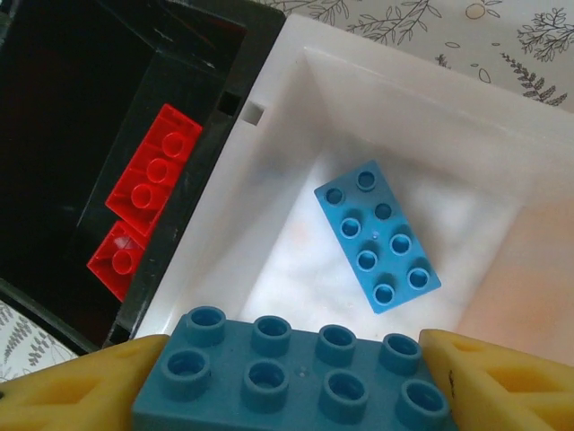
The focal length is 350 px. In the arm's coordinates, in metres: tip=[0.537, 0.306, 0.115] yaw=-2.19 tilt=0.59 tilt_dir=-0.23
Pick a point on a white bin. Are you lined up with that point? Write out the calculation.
White bin: at (386, 85)
Where the gripper would land: (294, 348)
Error right in the picture ≈ 0.028 m
Error up in the picture ≈ 0.076 m
Picture right, in the arm's axes = (cos(yaw), sin(yaw)) = (cos(-2.19), sin(-2.19)) = (-0.580, -0.814)
Picture up, in the arm's axes = (-sin(yaw), cos(yaw)) = (0.814, -0.580)
Move = error right × picture right + error up × picture up = 0.028 × (-0.580, -0.814) + 0.076 × (0.814, -0.580) = (0.046, -0.067) m
Goal = tip + move = (0.537, 0.306) + (0.046, -0.067) = (0.583, 0.239) m
Distance to move = √(0.046² + (-0.067)²) = 0.081 m
Lined up (within 0.02 m)? 0.081 ≥ 0.02, so no
